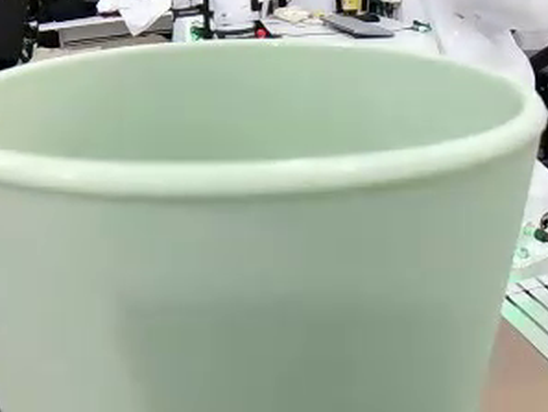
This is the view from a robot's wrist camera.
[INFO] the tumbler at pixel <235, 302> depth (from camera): 61 mm
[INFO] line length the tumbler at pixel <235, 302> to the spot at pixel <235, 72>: 75 mm
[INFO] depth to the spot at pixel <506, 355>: 417 mm
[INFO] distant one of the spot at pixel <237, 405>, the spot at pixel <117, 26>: the spot at pixel <117, 26>
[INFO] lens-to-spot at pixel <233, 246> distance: 58 mm
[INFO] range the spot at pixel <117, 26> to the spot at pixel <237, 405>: 3729 mm
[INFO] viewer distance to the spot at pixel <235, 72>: 127 mm
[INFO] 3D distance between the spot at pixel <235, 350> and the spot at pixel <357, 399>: 16 mm
